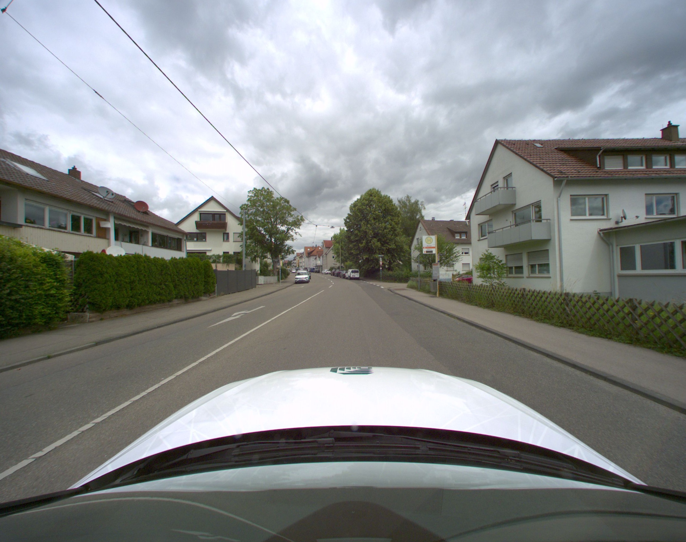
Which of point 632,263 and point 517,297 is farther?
point 632,263

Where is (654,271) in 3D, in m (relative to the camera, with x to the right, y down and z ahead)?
(14.56, 0.08, 12.17)

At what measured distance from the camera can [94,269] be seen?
30.8ft

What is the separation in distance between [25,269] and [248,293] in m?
12.8

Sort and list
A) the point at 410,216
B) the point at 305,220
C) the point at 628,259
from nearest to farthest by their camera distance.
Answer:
the point at 628,259 < the point at 305,220 < the point at 410,216

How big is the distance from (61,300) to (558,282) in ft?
70.2

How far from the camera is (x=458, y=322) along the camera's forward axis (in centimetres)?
744

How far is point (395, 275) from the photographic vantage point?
40000 mm

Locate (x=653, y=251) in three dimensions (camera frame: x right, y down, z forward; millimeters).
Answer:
(16724, -962, 14069)

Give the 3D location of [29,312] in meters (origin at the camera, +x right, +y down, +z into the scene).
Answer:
(-9.14, 1.21, 7.36)

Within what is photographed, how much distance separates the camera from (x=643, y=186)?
1418 cm

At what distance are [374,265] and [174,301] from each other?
3209cm

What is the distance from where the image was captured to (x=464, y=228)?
166 ft

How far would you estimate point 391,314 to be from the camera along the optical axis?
8.90 meters

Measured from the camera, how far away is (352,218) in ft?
148

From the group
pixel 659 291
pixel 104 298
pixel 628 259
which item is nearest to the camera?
pixel 104 298

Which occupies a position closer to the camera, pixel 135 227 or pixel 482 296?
pixel 482 296

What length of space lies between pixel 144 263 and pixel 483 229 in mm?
24335

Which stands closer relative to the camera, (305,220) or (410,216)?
(305,220)

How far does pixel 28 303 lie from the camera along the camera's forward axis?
737cm

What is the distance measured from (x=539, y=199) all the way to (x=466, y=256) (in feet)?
111

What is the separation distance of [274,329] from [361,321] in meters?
2.47

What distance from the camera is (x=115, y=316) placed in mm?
10235
